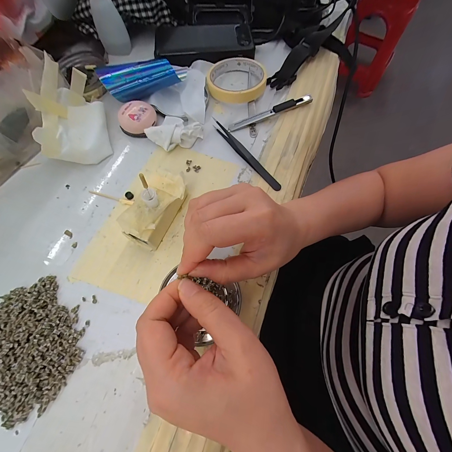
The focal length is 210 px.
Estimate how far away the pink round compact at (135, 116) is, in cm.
28.7
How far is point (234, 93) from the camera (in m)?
0.309
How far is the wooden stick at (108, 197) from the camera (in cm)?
25.4
